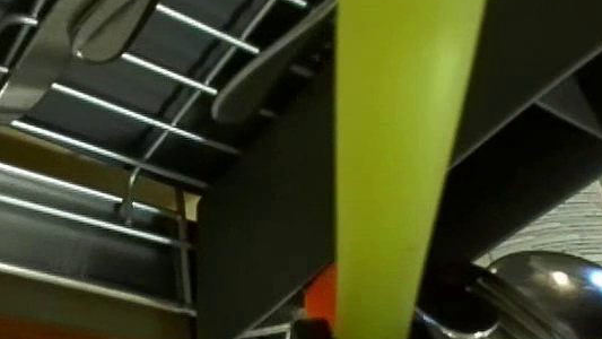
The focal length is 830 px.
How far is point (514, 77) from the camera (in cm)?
26.7
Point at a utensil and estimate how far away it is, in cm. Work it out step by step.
Position in the image: (567, 285)
Edges: (546, 313), (588, 261)
Size in pixels = √((588 − 546)² + (313 − 261)²) = 67 px
True size ≈ 2.5 cm
Distance = focal length × true size ÷ size in pixels = 830 × 2.5 ÷ 67 = 31.0 cm
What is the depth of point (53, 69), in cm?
36.4
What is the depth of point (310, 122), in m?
0.37
